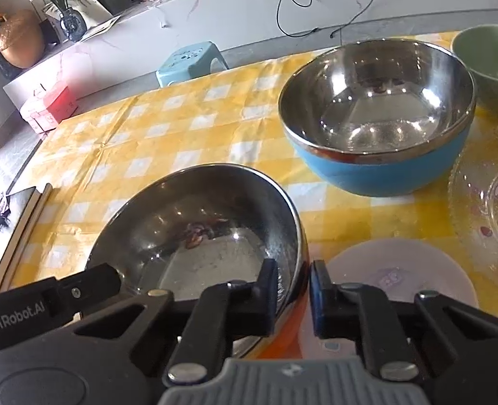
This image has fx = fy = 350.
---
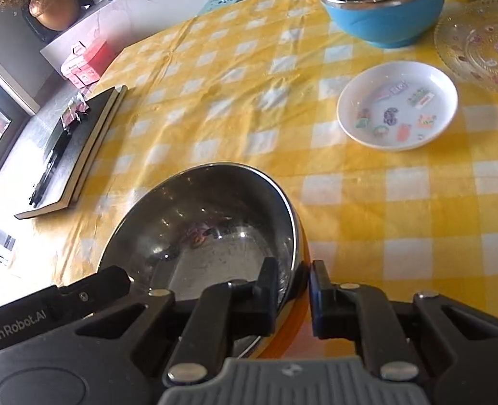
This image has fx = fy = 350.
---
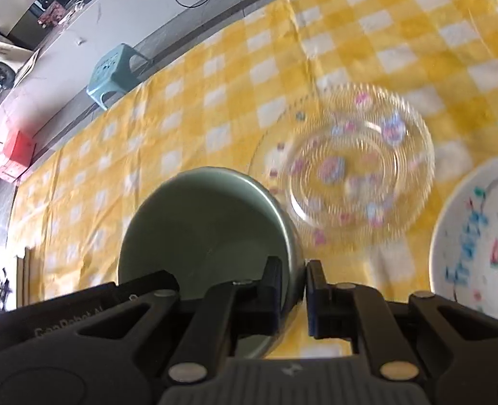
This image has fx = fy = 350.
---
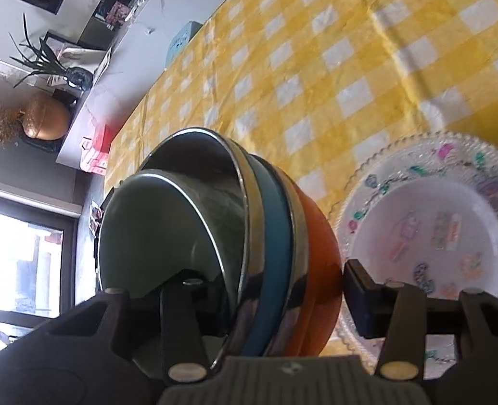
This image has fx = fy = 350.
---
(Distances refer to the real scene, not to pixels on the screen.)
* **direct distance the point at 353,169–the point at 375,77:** 7.7 centimeters
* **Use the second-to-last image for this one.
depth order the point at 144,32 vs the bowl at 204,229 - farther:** the point at 144,32
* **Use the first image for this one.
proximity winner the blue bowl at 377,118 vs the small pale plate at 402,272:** the small pale plate
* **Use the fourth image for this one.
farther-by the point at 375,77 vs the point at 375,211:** 4.9 centimeters
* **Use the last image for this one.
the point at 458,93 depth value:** 20.3 centimeters
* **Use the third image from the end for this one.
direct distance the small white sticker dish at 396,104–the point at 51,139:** 50.8 centimeters
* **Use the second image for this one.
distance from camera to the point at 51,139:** 51.5 centimeters
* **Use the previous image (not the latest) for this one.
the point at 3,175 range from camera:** 170.3 centimeters
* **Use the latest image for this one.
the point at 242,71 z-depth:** 41.6 centimeters
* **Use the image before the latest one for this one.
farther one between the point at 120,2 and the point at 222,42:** the point at 120,2
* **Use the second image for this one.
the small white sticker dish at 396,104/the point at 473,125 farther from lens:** the small white sticker dish at 396,104
